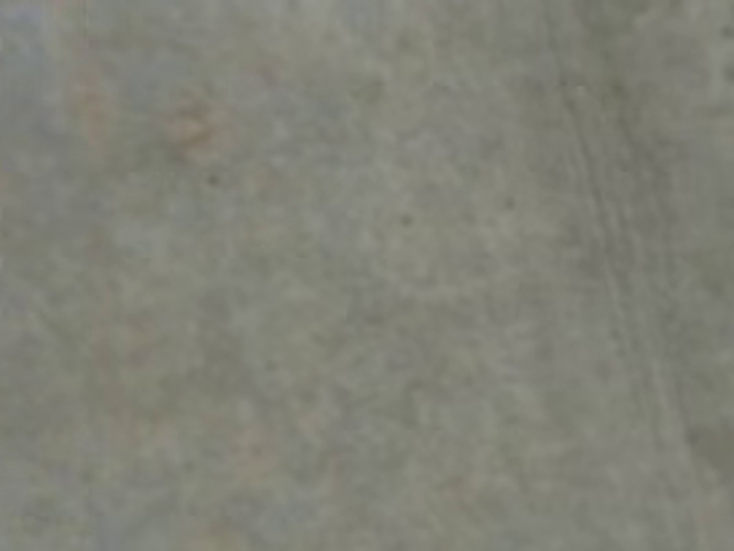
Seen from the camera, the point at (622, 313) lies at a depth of 704mm.
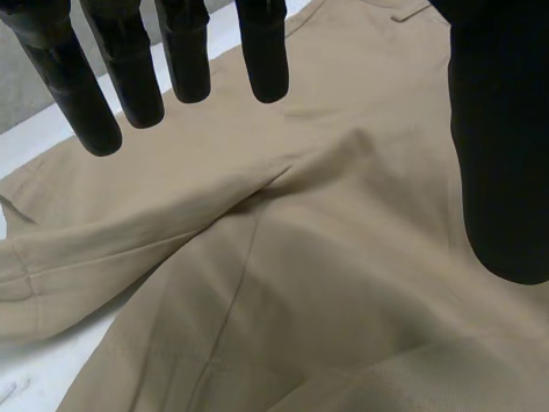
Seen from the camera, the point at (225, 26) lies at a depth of 709mm.
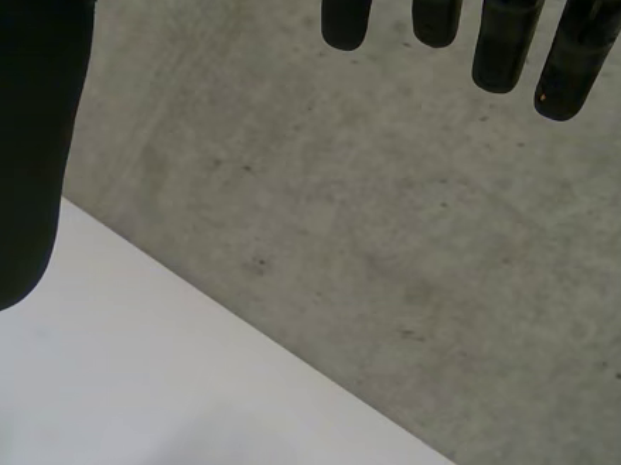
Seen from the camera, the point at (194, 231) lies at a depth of 715mm.
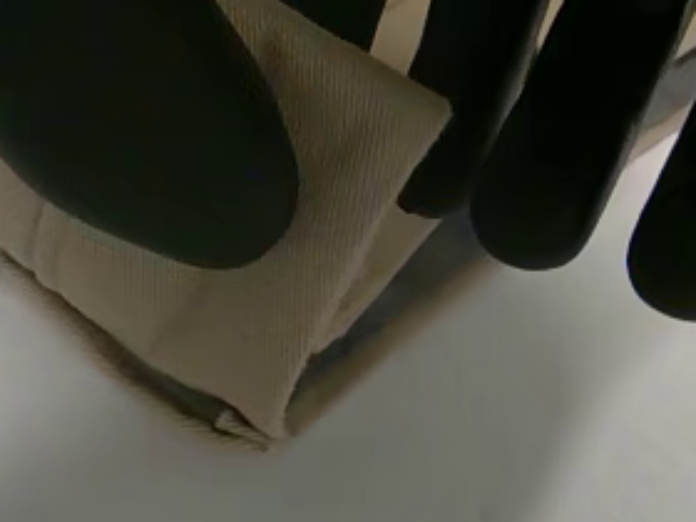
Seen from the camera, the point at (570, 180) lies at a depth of 121mm.
